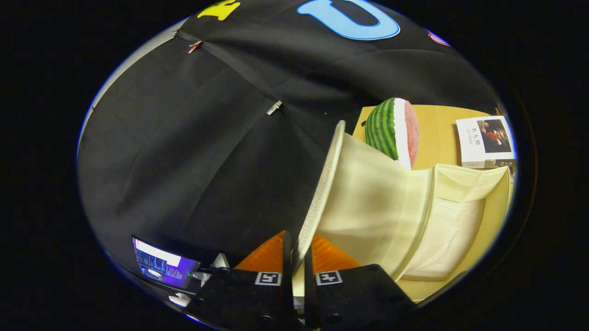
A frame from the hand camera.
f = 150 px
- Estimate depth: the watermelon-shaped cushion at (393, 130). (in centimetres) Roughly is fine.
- ~32 centimetres
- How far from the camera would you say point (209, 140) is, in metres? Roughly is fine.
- ~0.60 metres
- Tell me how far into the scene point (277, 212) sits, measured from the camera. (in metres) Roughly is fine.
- ~0.84 metres
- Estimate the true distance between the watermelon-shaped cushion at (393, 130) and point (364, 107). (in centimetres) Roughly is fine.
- ~40 centimetres
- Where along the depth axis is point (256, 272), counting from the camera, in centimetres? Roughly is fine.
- ~7 centimetres
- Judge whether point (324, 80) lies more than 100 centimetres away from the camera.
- no
